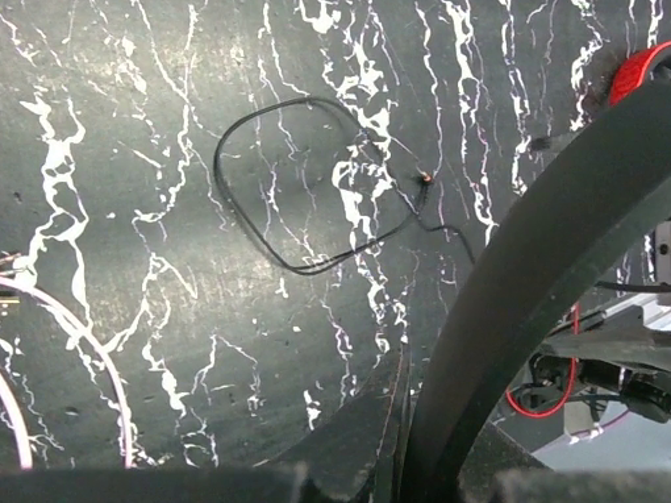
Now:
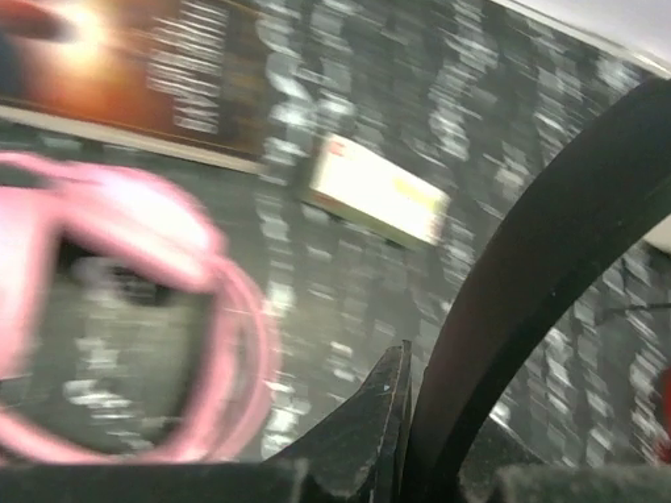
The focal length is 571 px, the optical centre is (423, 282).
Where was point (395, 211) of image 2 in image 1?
out of view
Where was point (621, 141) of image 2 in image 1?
on the gripper
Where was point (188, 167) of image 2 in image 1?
out of view
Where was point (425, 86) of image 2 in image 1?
out of view
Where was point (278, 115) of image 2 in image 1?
out of view
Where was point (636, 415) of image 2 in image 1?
hidden
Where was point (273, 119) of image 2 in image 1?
out of view
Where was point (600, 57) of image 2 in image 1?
out of view
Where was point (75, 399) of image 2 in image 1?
out of view
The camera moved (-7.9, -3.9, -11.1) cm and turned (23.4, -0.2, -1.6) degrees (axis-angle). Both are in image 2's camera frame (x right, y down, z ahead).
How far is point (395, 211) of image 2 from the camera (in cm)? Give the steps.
In image 1: out of view, so can't triangulate
Depth by eye ≈ 51.0 cm
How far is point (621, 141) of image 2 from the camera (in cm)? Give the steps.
In image 1: it moves with the camera, so can't triangulate
Depth by eye ≈ 6.9 cm
